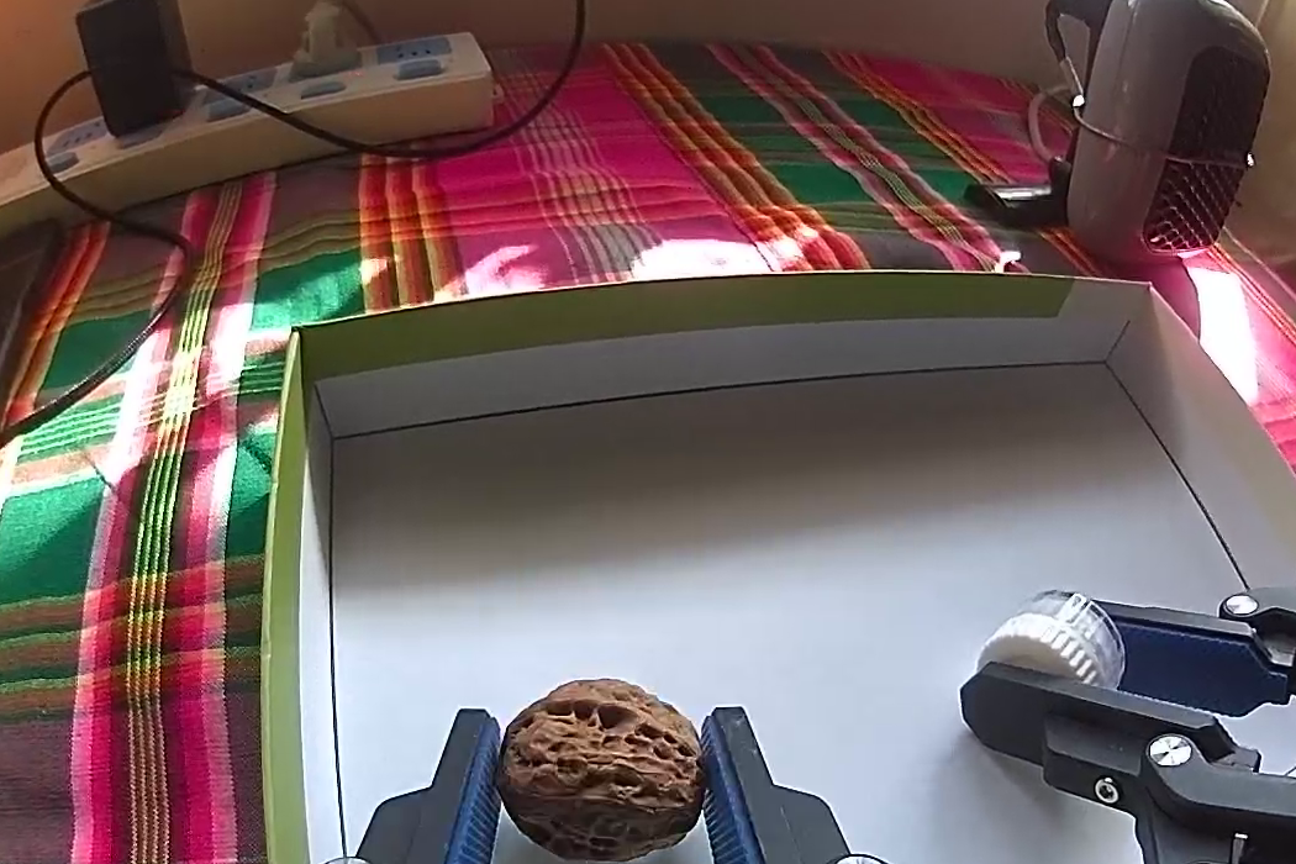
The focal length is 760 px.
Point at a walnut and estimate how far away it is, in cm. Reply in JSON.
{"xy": [600, 776], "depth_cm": 10.2}
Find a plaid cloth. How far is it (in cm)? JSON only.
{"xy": [25, 715], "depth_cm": 12.9}
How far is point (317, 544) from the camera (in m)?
0.144
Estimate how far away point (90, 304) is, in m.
0.217
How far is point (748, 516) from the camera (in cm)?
16.5
